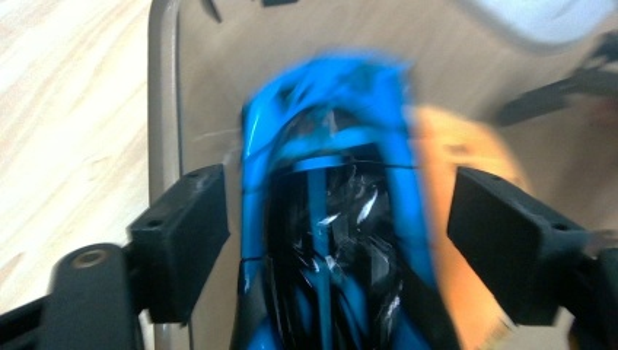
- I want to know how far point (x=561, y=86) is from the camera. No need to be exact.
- Around 0.19 metres
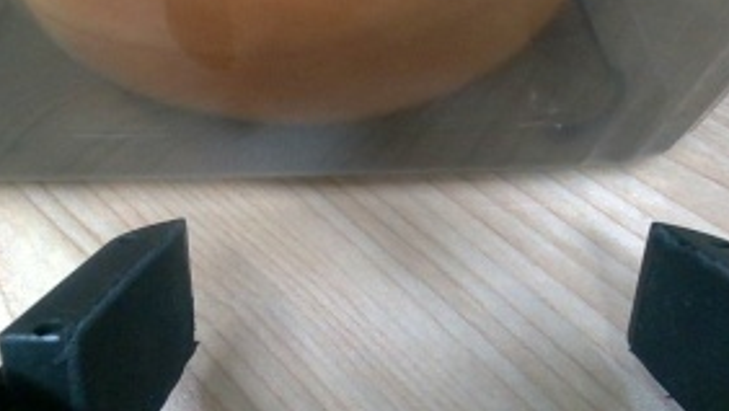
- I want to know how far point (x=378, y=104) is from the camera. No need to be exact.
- Around 0.10 metres
